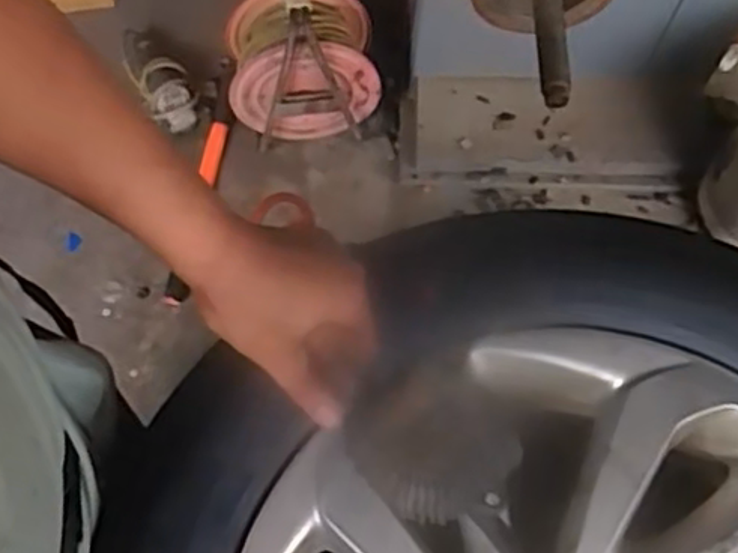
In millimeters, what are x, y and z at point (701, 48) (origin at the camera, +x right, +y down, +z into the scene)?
(609, -419, 1640)

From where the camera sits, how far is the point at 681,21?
1.531 metres

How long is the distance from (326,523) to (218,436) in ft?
0.306

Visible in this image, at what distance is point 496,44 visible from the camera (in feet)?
5.218

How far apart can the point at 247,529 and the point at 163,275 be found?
1.062 m

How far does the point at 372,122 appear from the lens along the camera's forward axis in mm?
1709

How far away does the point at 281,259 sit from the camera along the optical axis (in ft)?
1.780

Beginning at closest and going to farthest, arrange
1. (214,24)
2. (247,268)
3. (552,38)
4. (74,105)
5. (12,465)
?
1. (12,465)
2. (74,105)
3. (247,268)
4. (552,38)
5. (214,24)

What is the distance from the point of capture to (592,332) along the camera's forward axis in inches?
24.93

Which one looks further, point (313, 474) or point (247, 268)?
point (313, 474)

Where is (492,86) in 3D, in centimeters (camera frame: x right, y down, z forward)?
(22.9, -35.5, 165.2)

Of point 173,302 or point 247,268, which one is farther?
point 173,302

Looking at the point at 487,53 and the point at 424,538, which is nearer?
the point at 424,538

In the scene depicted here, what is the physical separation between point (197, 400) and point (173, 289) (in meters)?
0.994

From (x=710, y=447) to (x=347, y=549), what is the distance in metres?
0.268

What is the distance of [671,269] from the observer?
640 mm

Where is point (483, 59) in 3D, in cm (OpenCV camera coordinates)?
(20.9, -39.8, 162.0)

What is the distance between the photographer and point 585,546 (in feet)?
1.897

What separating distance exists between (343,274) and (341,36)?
3.511 feet

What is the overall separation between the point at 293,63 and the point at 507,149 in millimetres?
444

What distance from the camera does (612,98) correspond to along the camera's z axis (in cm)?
166.0

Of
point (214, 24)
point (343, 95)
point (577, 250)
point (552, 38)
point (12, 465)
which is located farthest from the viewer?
point (214, 24)

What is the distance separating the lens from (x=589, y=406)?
0.652 m
